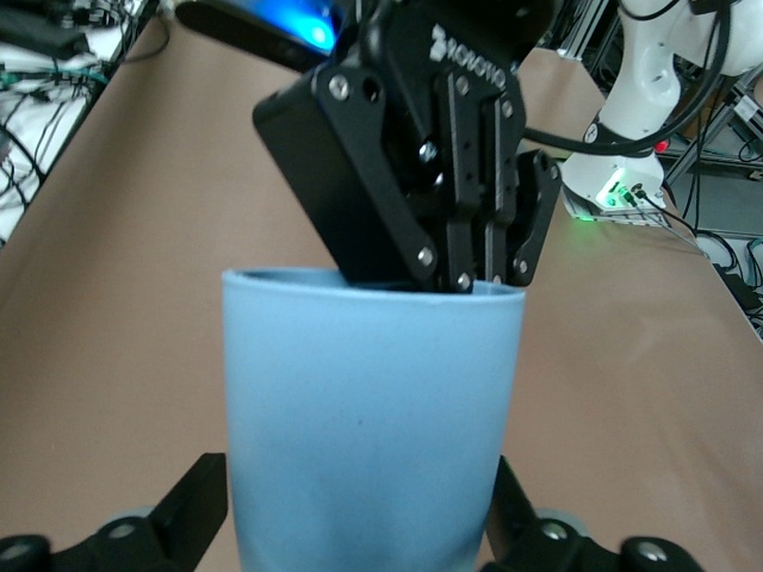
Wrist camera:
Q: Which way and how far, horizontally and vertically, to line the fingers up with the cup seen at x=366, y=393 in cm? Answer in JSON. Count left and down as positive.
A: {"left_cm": -0.6, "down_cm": -4.5}
